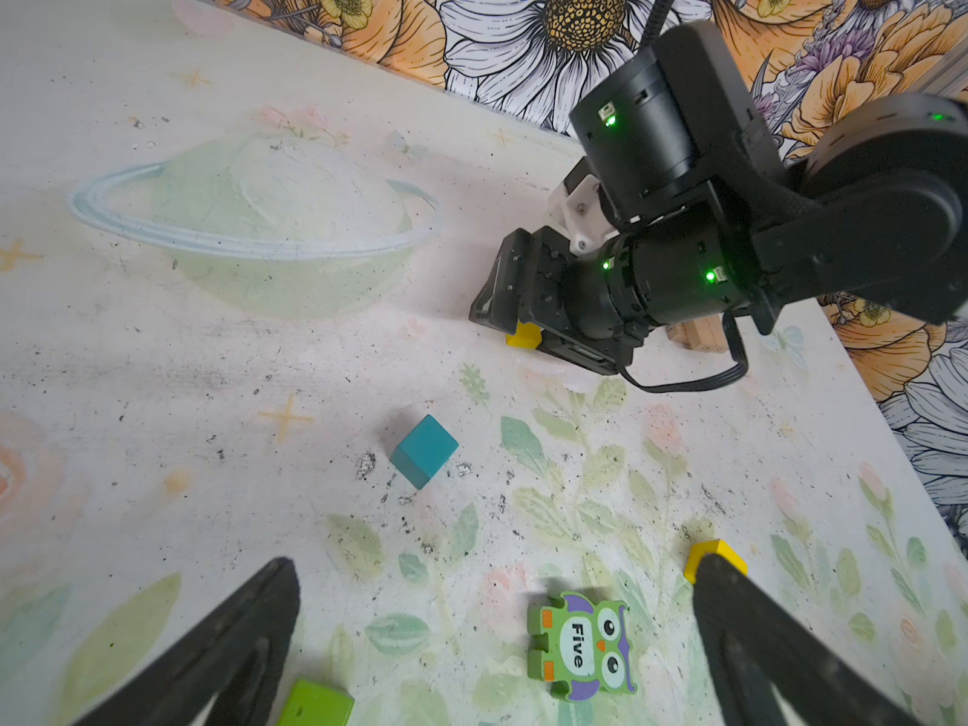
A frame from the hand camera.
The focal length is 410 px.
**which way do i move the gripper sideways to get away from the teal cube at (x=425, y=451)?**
Right

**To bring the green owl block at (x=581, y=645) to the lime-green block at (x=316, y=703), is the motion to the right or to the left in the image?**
Left

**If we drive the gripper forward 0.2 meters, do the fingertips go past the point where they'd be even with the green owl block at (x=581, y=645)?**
Yep

